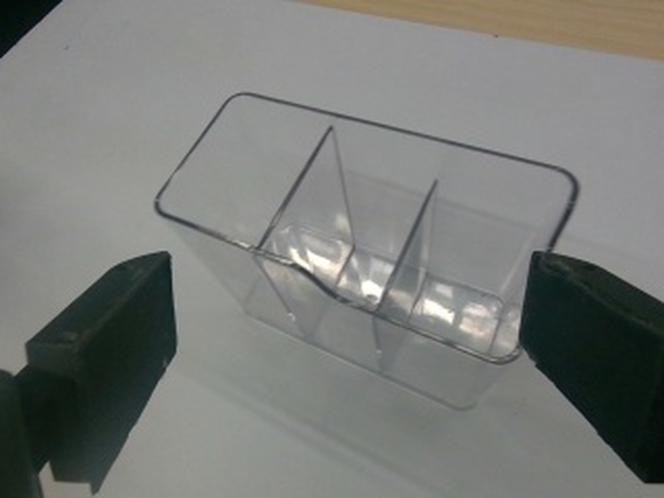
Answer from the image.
(1) Please tell me the depth of the point at 604,445 as seen from the camera.
Solution: It's about 19.5 centimetres away.
(2) Check whether the distance from the camera to the point at 393,59 is below 66 centimetres.
Solution: Yes.
(3) Work out how far the point at 243,295 is from the camera's viewpoint.
Solution: I'd say 21.4 centimetres.
(4) What depth does the camera see the point at 235,335 at?
Solution: I'd estimate 24.0 centimetres.
(5) Would you say the point at 183,23 or the point at 117,245 is farther from the camera?
Solution: Probably the point at 183,23.
(6) Report the depth value at the point at 73,79.
Solution: The camera is 36.3 centimetres from the point at 73,79.
(7) what's the real distance the point at 393,59 to the point at 604,445
Solution: About 26.1 centimetres, straight-line.
